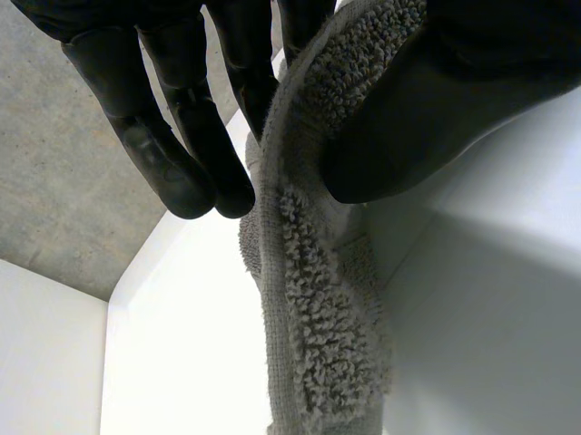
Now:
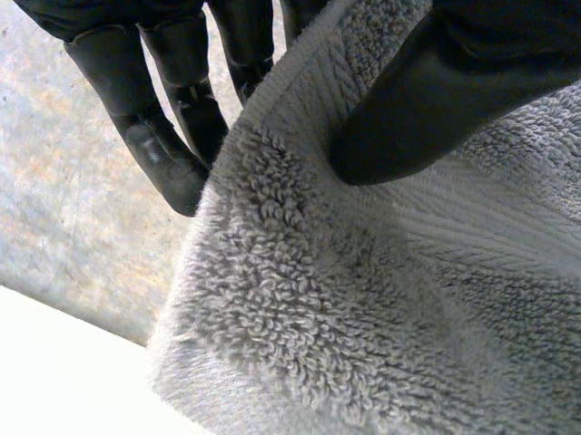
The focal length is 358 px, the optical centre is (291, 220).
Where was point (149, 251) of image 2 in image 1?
[21, 171]
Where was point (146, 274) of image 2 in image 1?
[19, 194]
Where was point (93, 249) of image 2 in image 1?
out of view
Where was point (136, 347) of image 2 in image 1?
[8, 265]
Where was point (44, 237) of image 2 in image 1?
out of view
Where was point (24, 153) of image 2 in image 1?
out of view
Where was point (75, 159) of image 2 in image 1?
out of view
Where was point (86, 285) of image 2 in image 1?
out of view
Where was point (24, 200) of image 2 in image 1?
out of view
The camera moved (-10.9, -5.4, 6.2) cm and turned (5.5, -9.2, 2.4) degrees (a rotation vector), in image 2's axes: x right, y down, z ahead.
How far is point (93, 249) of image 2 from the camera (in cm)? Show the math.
Match in image 1: out of view, so can't triangulate
Depth by eye ≈ 54.1 cm
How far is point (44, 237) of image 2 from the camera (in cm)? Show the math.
Match in image 1: out of view, so can't triangulate
Depth by eye ≈ 52.4 cm
